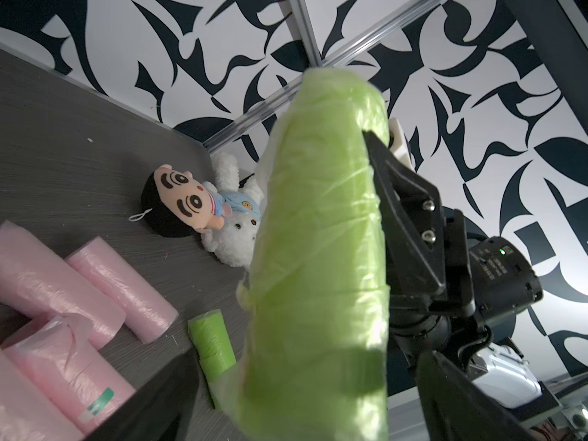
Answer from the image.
Query: Suppose a coordinate system puts the labelled pink roll seen at (8, 265) at a higher x than the outermost green roll seen at (207, 327). Toward which image side, left or right, does x increase?
Result: Left
Query: Reading the image line by line, starting at the top like a page of text, which of the outermost green roll seen at (207, 327) or the crinkled green roll seen at (310, 244) comes later?
Result: The outermost green roll
Query: Taking x as the pixel column, increasing rightward, which object would argmax over x return: the outermost green roll seen at (207, 327) or the crinkled green roll seen at (310, 244)?
Result: The crinkled green roll
Query: Cutting the print down the middle and keeping only the left piece, would you still have most of the labelled pink roll seen at (8, 265)?
Result: Yes
Query: Using a heat-style depth colormap where near is light and far is dark, would the labelled pink roll seen at (8, 265) or the crinkled green roll seen at (310, 244) be the darker patch? Answer the crinkled green roll seen at (310, 244) or the labelled pink roll seen at (8, 265).
Result: The labelled pink roll
Query: Which is safer from a crop that removes the bottom part of the photo, the crinkled green roll seen at (310, 244) or the outermost green roll seen at (207, 327)?
Result: The crinkled green roll
